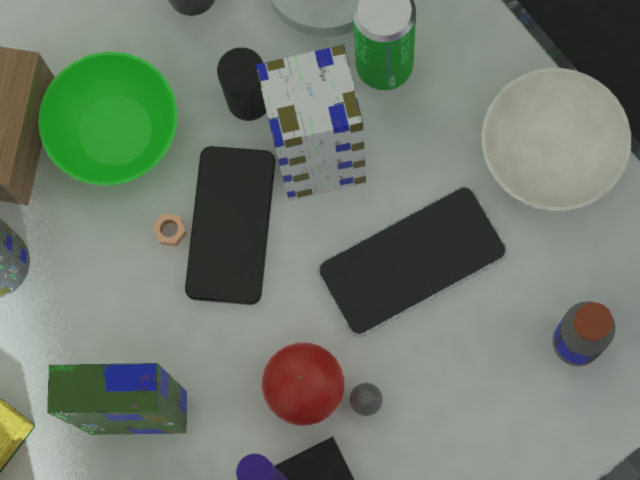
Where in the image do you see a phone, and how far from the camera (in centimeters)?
(230, 225), 133.3 centimeters

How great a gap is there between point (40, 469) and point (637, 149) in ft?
3.59

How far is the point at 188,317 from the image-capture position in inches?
52.14

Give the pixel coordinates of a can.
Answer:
(384, 41)

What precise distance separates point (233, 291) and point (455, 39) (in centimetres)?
31.0

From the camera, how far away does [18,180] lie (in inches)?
51.56

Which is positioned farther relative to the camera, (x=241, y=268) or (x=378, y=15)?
(x=241, y=268)

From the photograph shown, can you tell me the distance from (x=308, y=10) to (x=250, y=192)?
0.18 metres

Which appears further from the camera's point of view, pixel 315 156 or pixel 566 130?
pixel 566 130

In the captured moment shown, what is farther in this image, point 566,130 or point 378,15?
point 566,130

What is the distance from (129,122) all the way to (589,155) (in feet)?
1.37

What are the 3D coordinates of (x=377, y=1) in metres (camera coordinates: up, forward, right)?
(0.199, 1.241, 0.048)

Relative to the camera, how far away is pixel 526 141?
1343 mm

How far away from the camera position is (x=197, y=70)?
137.6 centimetres

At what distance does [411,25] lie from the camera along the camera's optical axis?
4.062 feet

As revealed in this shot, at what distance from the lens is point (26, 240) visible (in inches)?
53.02

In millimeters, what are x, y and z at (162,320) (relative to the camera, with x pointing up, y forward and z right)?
(-72, 1325, -140)

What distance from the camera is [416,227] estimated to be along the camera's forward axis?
132.5 cm

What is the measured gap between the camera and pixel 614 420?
1288 millimetres
